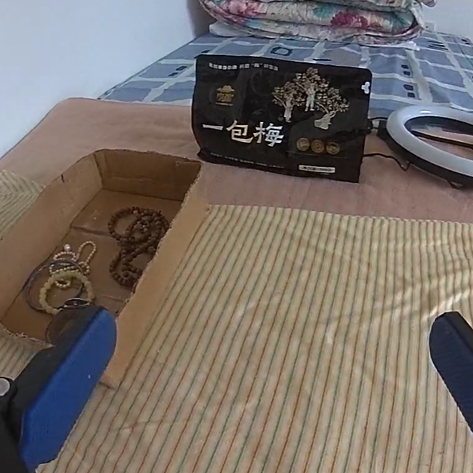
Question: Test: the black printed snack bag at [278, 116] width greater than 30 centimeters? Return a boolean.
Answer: False

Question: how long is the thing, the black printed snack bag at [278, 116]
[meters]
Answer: Around 0.235 meters.

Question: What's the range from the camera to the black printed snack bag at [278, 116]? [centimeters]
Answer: Around 48.6 centimeters.

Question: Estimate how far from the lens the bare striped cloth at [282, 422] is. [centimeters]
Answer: Around 25.2 centimeters.

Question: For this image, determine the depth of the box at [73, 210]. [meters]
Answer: Around 0.428 meters.

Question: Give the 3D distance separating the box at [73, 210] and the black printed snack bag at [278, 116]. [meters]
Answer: Around 0.289 meters.

